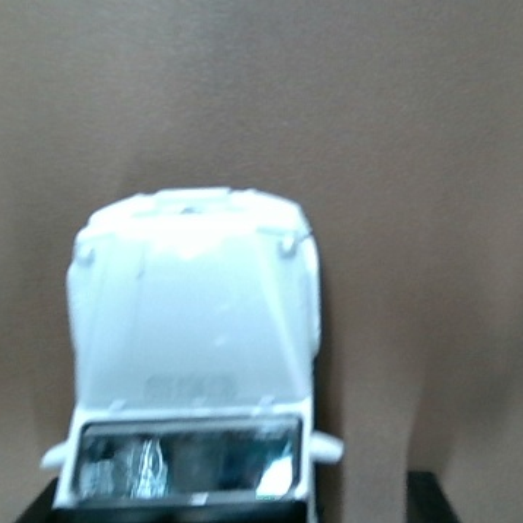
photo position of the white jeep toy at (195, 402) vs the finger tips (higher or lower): Higher
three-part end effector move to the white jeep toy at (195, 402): Left 0.01 meters, up 0.04 meters, back 0.04 meters
